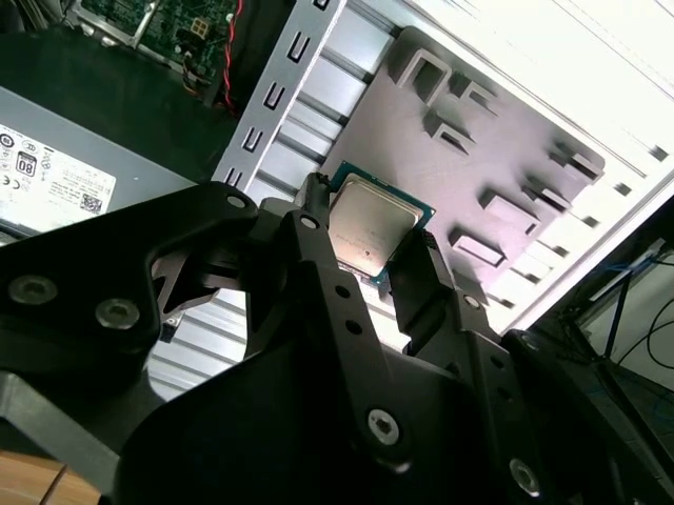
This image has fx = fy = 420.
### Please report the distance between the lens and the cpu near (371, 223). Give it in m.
0.146 meters

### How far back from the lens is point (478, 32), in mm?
314 millimeters

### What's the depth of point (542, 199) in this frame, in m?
0.361 meters

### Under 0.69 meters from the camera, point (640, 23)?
Yep

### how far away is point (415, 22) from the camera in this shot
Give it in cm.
31.3 centimeters

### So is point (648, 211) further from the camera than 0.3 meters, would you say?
Yep

